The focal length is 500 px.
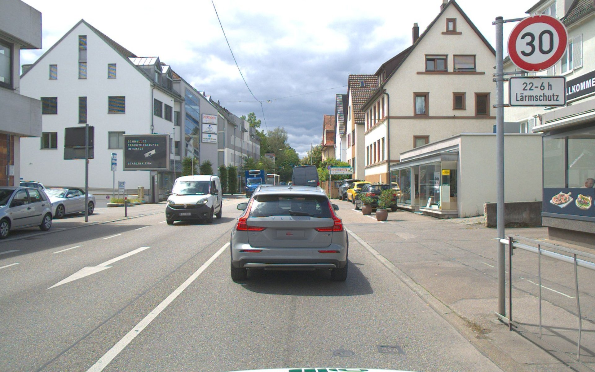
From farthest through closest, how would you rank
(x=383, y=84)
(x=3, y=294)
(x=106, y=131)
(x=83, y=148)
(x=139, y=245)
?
(x=106, y=131) → (x=383, y=84) → (x=83, y=148) → (x=139, y=245) → (x=3, y=294)

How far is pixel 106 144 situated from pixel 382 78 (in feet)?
87.6

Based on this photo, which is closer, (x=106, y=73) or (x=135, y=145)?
(x=135, y=145)

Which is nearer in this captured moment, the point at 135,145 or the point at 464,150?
the point at 464,150

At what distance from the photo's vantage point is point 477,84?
34.7m

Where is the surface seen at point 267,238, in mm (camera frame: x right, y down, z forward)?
(-498, 752, 7147)

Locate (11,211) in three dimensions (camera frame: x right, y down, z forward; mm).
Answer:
(-8600, 804, 14789)

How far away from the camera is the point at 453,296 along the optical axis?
676 centimetres

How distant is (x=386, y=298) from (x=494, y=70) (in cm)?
3191

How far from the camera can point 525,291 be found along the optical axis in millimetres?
7038

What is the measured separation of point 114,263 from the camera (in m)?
9.53

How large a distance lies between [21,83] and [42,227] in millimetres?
7776

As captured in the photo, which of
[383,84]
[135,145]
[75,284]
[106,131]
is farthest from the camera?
[106,131]

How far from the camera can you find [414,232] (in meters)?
15.4

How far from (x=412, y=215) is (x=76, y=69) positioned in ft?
127

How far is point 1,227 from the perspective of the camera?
14.4 m

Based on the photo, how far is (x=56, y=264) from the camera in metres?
9.68

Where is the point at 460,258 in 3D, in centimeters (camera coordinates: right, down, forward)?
(320, 145, 1013)

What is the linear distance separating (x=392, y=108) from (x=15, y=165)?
2327 centimetres

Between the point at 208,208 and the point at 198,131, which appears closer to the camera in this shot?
the point at 208,208

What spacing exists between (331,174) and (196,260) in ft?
116

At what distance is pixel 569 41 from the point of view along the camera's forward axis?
206 inches

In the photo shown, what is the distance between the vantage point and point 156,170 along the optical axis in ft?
134
